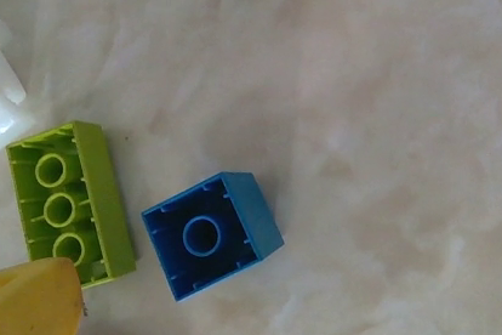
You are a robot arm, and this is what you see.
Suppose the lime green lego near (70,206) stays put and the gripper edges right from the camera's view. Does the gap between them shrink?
no

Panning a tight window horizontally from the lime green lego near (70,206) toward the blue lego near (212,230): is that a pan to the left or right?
right

